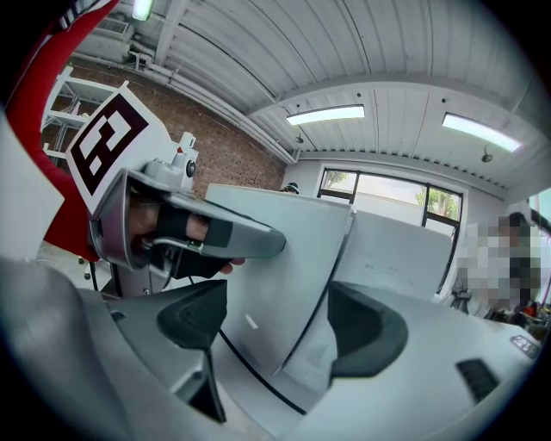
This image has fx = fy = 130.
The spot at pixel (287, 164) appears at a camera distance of 12.6 feet.
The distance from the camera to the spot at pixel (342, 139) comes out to 7.8 feet.
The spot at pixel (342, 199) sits 9.9 feet from the camera.
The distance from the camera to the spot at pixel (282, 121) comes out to 7.9 feet.
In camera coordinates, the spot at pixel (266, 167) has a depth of 10.9 feet.
